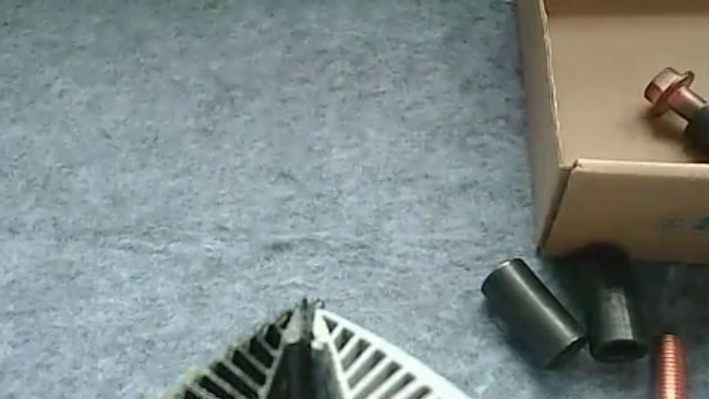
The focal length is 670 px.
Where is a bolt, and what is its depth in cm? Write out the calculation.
Pixel: (670, 92)
Edge pixels: (662, 71), (682, 116)
Span in pixels = √((682 − 662)² + (116 − 71)²) = 49 px
True span ≈ 2.0 cm
Distance from the camera = focal length × true span ÷ span in pixels = 670 × 2.0 ÷ 49 = 27.3 cm
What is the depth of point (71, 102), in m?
0.310
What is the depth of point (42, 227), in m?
0.271
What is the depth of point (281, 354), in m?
0.117
